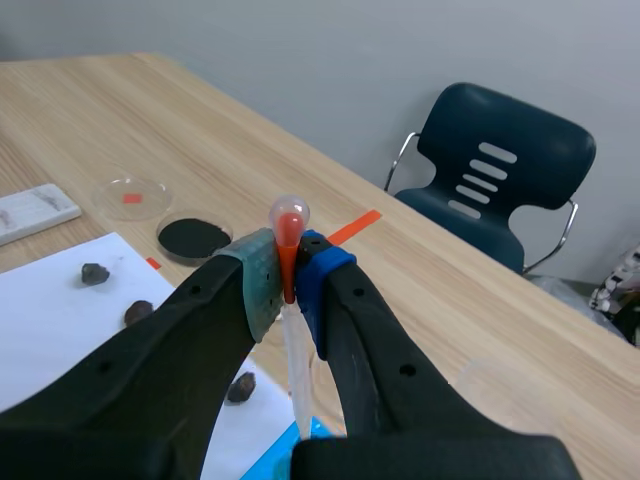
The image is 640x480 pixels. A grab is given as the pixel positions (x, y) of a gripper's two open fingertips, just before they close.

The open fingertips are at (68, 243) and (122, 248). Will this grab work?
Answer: No

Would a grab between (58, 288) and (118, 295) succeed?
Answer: No

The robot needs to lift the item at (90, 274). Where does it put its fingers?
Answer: [[71, 299], [115, 258]]

